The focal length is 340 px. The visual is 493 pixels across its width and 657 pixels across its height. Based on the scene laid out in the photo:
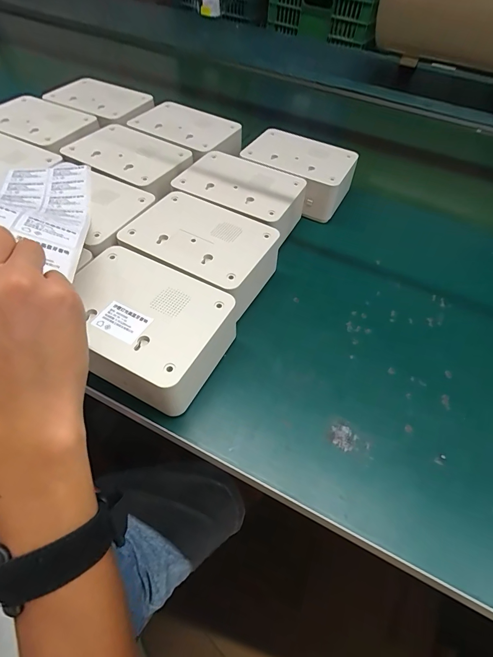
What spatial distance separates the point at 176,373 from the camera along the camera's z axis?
249mm

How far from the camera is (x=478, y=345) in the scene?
1.133 feet

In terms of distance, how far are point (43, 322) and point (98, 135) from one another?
37.0 cm

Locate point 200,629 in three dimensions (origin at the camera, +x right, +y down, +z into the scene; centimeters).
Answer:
(-8.7, 56.4, 62.9)

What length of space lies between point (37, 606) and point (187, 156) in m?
0.443

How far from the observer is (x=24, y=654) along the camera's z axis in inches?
6.63

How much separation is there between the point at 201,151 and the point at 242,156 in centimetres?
5.3

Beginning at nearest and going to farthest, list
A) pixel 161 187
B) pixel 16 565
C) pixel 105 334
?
1. pixel 16 565
2. pixel 105 334
3. pixel 161 187

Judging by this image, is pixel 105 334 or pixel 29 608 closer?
pixel 29 608

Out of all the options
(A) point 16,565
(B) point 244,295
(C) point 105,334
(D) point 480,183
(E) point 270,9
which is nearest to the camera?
(A) point 16,565

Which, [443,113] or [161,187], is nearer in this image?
[161,187]

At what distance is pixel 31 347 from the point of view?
0.177m

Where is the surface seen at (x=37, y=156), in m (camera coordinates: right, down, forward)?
(-0.250, -0.205, 0.403)

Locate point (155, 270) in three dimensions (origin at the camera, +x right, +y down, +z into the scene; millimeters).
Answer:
(-84, -54, 309)

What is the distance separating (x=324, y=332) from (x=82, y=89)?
0.522m

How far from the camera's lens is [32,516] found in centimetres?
17.0

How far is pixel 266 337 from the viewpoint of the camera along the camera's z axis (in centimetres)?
33.5

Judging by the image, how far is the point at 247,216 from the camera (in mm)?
362

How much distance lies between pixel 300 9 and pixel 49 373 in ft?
5.384

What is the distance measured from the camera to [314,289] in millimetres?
380

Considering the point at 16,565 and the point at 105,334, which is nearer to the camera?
the point at 16,565

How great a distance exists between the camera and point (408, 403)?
30.2 cm

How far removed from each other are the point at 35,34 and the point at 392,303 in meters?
1.112
